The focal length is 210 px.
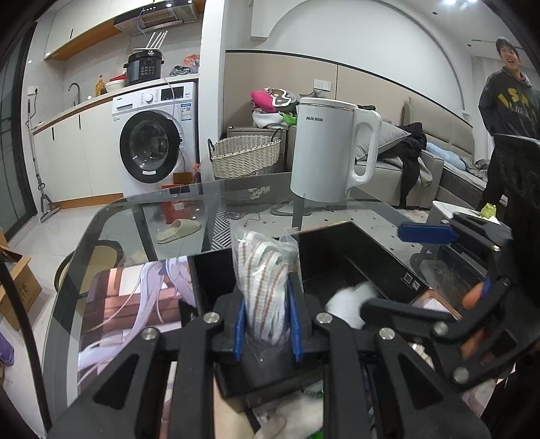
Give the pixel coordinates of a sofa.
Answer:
(449, 176)

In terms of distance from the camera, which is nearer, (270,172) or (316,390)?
(316,390)

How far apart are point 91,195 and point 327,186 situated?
186.1cm

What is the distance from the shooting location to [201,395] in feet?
0.134

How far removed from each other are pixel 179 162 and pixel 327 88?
1474 mm

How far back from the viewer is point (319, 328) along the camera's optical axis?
75 millimetres

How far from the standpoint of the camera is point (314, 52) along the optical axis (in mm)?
1403

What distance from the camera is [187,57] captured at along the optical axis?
1193 mm

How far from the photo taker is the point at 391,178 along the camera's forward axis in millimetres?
1289

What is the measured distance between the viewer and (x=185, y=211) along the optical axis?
40.3 centimetres

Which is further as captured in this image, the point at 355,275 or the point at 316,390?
the point at 355,275

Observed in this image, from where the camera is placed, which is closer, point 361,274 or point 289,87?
point 361,274

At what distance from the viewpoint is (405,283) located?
0.156m

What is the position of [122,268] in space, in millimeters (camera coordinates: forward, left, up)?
(233, 206, -62)

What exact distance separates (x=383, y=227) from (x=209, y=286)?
0.350m

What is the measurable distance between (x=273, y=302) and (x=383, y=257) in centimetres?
14.3

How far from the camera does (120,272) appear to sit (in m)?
0.227

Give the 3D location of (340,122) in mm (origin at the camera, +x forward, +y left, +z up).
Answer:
(360, -141, 203)
